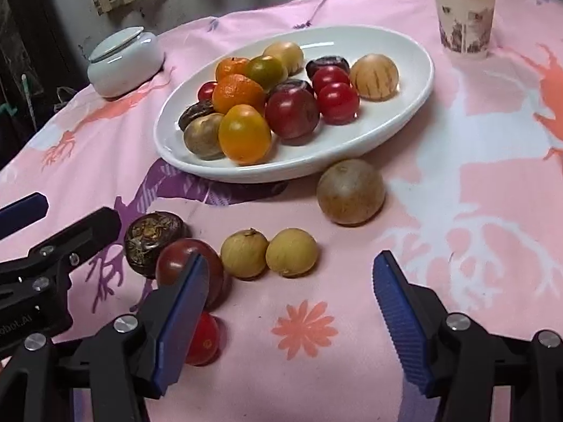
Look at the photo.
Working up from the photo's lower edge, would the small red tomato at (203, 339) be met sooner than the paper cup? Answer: yes
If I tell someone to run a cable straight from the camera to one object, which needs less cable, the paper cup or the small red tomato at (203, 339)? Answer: the small red tomato
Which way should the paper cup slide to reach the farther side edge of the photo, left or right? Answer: left
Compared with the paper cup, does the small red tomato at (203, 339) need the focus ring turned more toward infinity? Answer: no
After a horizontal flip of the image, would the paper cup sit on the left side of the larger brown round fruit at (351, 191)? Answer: yes
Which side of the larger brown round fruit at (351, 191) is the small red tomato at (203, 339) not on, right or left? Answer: right
